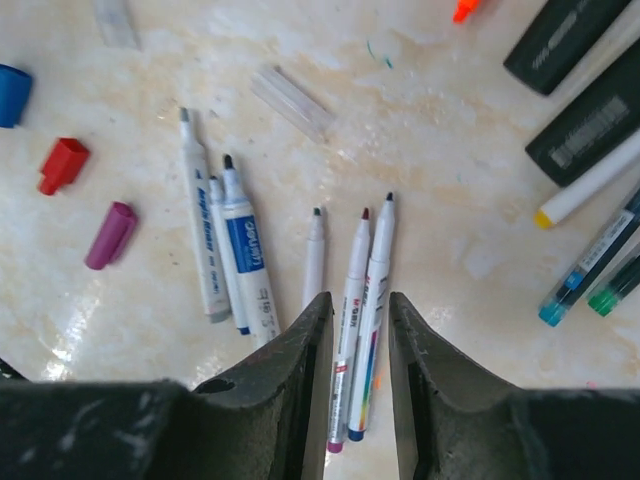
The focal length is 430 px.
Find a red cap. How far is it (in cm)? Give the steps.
Location: (68, 155)
Opposite edges: (44, 193), (77, 141)
Apparent size = √((77 - 44)² + (193 - 141)²) = 62 px
Real size ≈ 3.5 cm
Depth = focal length · real size / apparent size = 430 · 3.5 / 62 = 24.3 cm
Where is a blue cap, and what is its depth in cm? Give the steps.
Location: (9, 90)
Opposite edges: (0, 126), (14, 68)
Apparent size = √((14 - 0)² + (126 - 68)²) = 60 px
Real size ≈ 3.2 cm
Depth = focal length · real size / apparent size = 430 · 3.2 / 60 = 22.9 cm
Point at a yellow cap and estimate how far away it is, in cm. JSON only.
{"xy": [542, 220], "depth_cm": 19.1}
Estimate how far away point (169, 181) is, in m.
0.23
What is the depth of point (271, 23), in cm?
20.3
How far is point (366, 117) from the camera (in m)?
0.20
